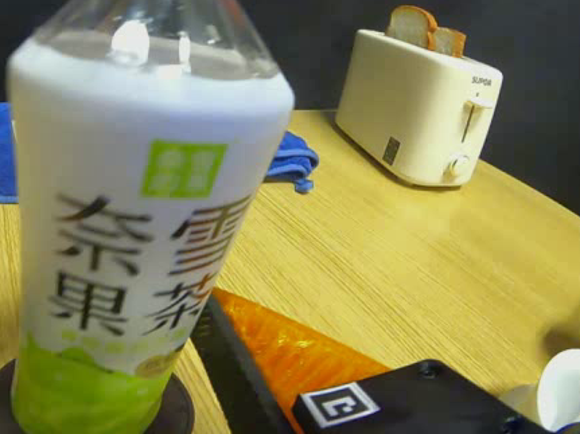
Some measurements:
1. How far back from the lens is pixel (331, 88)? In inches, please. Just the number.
17.9
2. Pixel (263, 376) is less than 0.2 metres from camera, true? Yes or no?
yes
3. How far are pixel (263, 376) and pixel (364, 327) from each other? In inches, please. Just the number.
4.4
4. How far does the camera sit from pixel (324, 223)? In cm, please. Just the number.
28.2
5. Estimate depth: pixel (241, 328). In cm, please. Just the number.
12.4
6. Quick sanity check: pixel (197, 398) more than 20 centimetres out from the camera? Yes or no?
no
